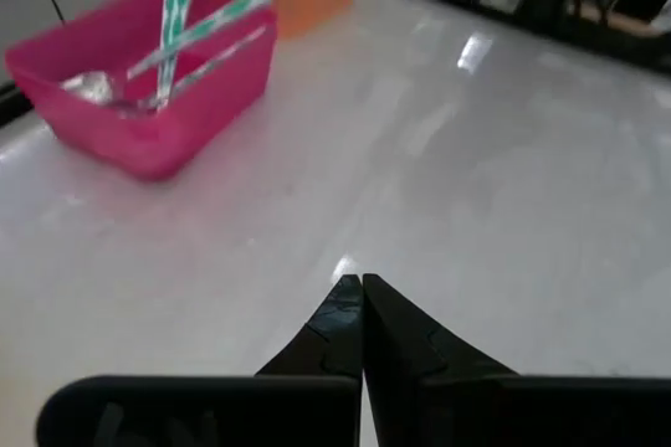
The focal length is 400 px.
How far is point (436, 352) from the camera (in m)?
0.065
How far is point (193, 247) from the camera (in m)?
0.278
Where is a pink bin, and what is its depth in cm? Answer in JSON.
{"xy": [139, 92], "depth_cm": 34.2}
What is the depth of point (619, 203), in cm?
35.6
